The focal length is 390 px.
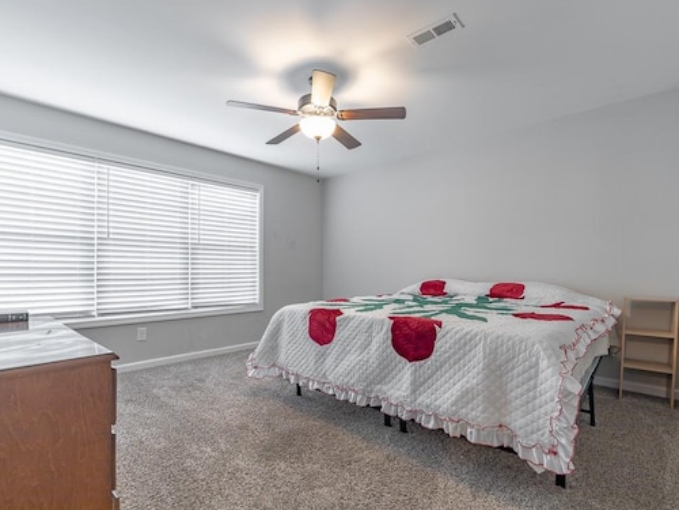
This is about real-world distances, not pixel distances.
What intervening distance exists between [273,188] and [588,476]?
4252mm

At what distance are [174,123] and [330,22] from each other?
210 centimetres

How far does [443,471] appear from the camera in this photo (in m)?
1.89

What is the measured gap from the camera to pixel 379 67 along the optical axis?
8.40ft

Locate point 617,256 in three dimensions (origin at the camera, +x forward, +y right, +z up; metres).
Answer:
(3.10, 2.27, -0.01)

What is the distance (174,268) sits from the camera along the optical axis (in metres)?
4.20

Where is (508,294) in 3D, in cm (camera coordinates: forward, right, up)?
(333, 148, -34)

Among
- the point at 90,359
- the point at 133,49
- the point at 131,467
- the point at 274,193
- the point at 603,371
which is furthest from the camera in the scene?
the point at 274,193

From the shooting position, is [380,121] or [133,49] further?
[380,121]

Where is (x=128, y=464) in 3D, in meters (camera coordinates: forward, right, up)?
(2.01, -1.07, -1.06)

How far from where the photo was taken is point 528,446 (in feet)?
5.41

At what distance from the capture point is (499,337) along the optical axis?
180 cm

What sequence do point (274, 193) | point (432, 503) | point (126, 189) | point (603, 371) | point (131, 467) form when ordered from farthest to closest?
point (274, 193) → point (126, 189) → point (603, 371) → point (131, 467) → point (432, 503)

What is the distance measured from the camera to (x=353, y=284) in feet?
17.2

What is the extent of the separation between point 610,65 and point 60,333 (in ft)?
11.1

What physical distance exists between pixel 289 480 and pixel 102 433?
1.03m

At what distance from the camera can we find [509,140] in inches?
148

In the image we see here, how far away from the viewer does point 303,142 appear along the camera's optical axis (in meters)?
4.03

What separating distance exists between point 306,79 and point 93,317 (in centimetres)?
283

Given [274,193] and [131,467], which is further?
[274,193]

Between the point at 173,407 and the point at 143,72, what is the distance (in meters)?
2.34

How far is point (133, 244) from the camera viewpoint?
12.7ft

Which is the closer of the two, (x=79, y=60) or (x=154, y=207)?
(x=79, y=60)
